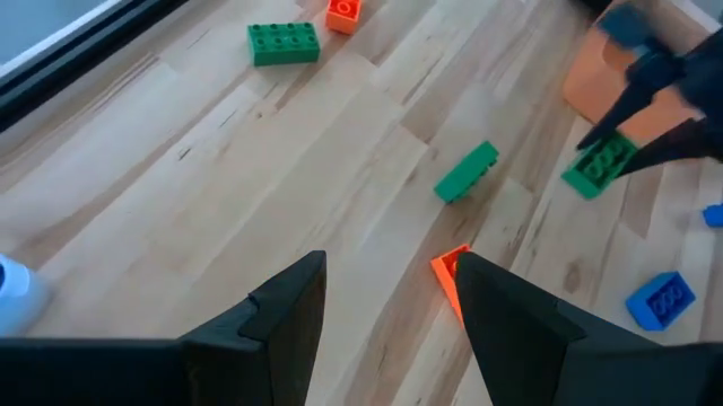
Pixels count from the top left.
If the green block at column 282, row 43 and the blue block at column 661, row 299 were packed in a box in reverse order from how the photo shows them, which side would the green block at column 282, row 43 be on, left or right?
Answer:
right
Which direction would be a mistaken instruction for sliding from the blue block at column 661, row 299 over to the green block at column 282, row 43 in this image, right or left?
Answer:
right
